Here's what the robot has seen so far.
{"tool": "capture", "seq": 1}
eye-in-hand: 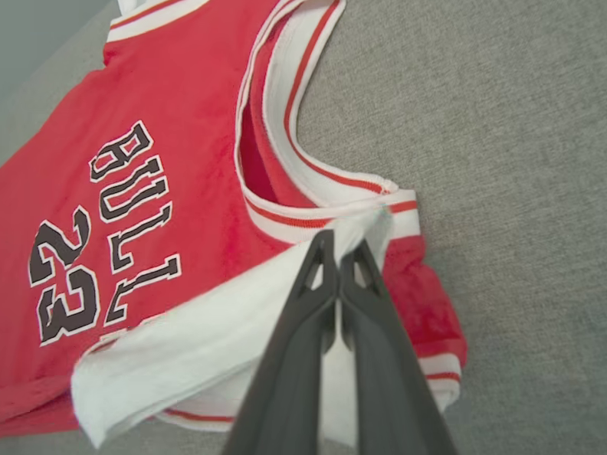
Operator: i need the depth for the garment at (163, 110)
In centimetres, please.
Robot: 24.2 centimetres
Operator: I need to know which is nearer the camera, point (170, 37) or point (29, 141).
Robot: point (170, 37)
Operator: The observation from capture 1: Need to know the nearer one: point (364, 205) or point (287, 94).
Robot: point (364, 205)
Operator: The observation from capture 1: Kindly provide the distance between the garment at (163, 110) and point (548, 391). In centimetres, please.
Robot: 24.7 centimetres
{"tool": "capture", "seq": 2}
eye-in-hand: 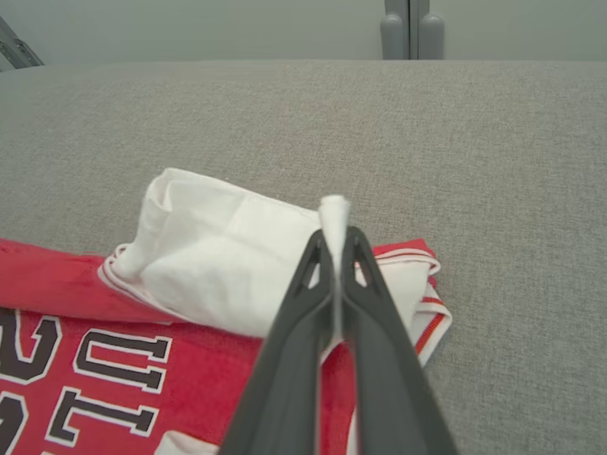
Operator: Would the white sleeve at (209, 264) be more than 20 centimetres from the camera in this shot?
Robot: no
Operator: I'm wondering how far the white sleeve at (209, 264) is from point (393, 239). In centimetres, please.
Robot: 11.4 centimetres
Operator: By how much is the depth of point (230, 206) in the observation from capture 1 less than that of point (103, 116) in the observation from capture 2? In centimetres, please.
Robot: 16.9 centimetres
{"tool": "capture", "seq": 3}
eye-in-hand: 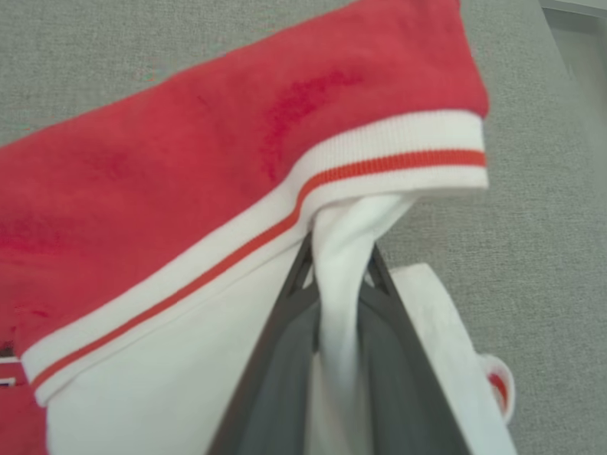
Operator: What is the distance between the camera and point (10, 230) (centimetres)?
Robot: 17.1 centimetres
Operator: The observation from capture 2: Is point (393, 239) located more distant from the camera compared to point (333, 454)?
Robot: yes
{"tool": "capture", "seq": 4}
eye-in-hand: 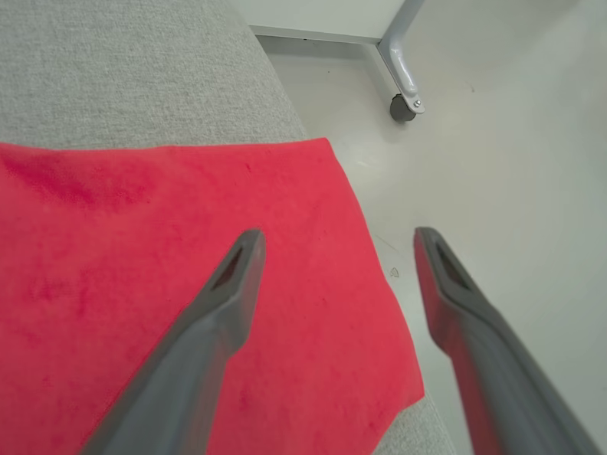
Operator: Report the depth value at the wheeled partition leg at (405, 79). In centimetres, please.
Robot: 81.4 centimetres
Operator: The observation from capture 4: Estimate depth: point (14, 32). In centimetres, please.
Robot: 19.5 centimetres
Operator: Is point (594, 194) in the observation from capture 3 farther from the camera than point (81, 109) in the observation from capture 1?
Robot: no
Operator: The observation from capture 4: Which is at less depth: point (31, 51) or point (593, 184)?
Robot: point (31, 51)
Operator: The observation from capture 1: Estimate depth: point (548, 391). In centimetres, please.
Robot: 12.7 centimetres
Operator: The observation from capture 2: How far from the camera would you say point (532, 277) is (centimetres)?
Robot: 18.7 centimetres
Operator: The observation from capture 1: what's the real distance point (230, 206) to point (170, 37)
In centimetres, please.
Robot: 13.3 centimetres
